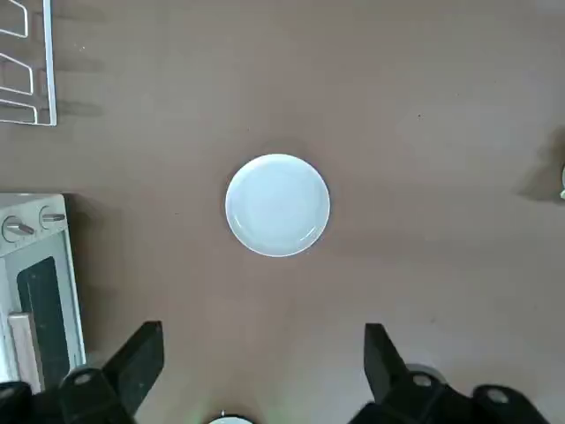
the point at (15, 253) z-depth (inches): 19.0
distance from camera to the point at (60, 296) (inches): 23.3
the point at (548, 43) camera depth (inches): 22.6
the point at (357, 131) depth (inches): 23.7
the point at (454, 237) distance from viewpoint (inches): 25.4
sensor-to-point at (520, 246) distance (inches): 25.7
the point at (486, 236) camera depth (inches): 25.5
